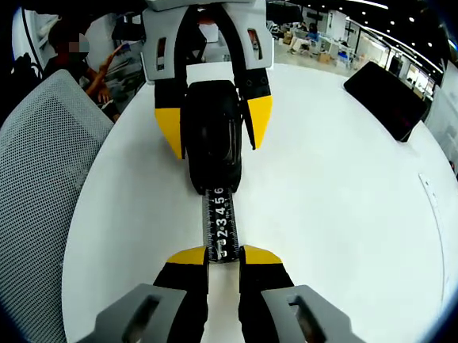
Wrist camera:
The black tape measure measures 2.4 centimetres across.
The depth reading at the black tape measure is 14.2 centimetres.
